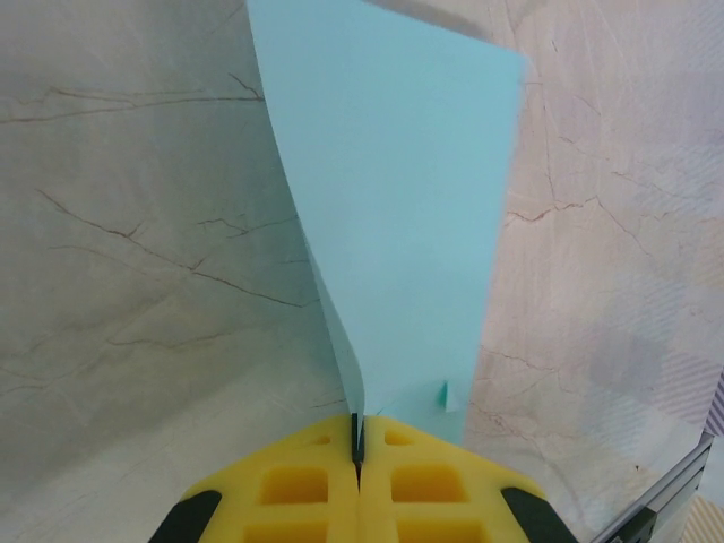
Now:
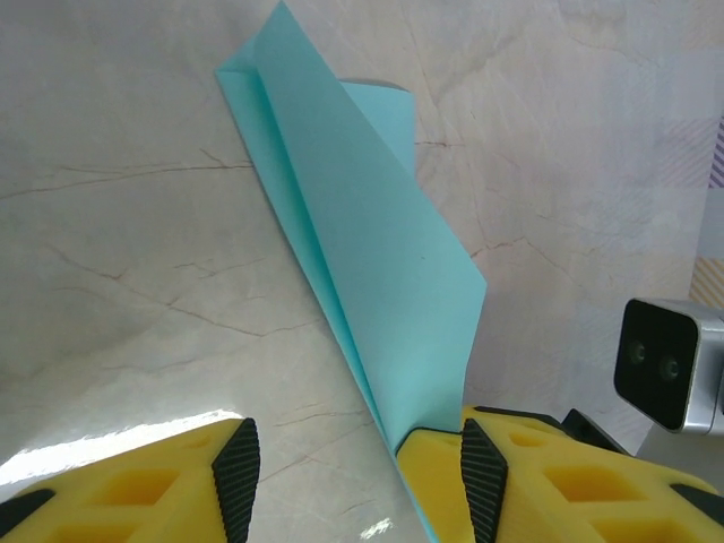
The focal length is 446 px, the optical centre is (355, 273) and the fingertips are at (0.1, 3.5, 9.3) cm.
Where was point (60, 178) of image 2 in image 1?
[51, 104]
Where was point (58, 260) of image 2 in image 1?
[54, 212]
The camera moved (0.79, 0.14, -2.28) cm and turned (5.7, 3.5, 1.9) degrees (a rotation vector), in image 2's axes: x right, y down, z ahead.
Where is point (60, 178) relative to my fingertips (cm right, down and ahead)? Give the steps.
In image 1: (51, 104)
Lens distortion: small
Without the rotation = (51, 104) rotated by (-5.7, -3.5, -1.9) degrees = (15, 157)
Disparity in x = 15 - 60 = -45 px
Pixels from centre = 15 - 355 = -340 px
Depth = (focal length * move right - pixels from centre * move ahead) / disparity = (446 * 0.79 - (-340) * (-2.28)) / (-45) = (352.34 - 775.2) / (-45) = -422.86 / (-45) = 9.4 cm
Right of the camera = (x - centre x) * depth / focal length = (60 - 355) * 9.4 / 446 = -6.2 cm
Down from the camera = (y - centre y) * depth / focal length = (178 - 273) * 9.4 / 446 = -2.0 cm
Offset = (right, down, depth) - fingertips = (-6.2, -2.0, 9.4) - (0.1, 3.5, 9.3) = (-6.3, -5.5, 0.1) cm
Between the fingers? no
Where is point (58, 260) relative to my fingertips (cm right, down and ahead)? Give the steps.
In image 1: (54, 212)
Lens distortion: small
Without the rotation = (54, 212) rotated by (-5.7, -3.5, -1.9) degrees = (14, 266)
Disparity in x = 14 - 58 = -44 px
Pixels from centre = 14 - 355 = -341 px
Depth = (focal length * move right - pixels from centre * move ahead) / disparity = (446 * 0.79 - (-341) * (-2.28)) / (-44) = (352.34 - 777.48) / (-44) = -425.14 / (-44) = 9.7 cm
Right of the camera = (x - centre x) * depth / focal length = (58 - 355) * 9.7 / 446 = -6.5 cm
Down from the camera = (y - centre y) * depth / focal length = (260 - 273) * 9.7 / 446 = -0.3 cm
Offset = (right, down, depth) - fingertips = (-6.5, -0.3, 9.7) - (0.1, 3.5, 9.3) = (-6.6, -3.8, 0.4) cm
Between the fingers? no
